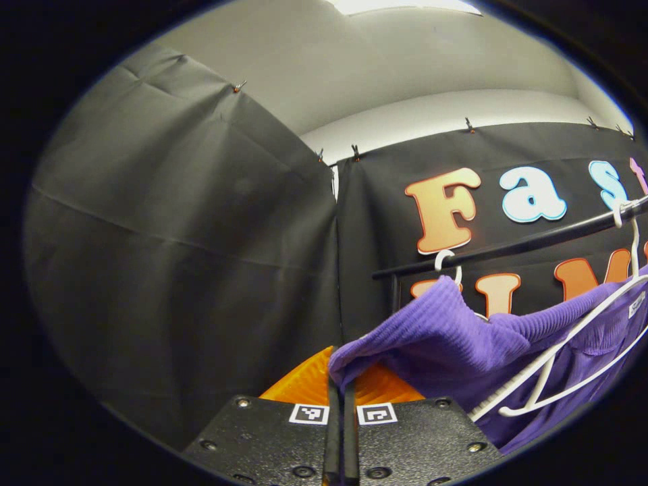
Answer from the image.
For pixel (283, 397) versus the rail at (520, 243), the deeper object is the rail at (520, 243).
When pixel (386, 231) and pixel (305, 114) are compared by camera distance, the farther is pixel (305, 114).
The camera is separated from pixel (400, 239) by 688 mm.
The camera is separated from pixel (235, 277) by 458 mm.
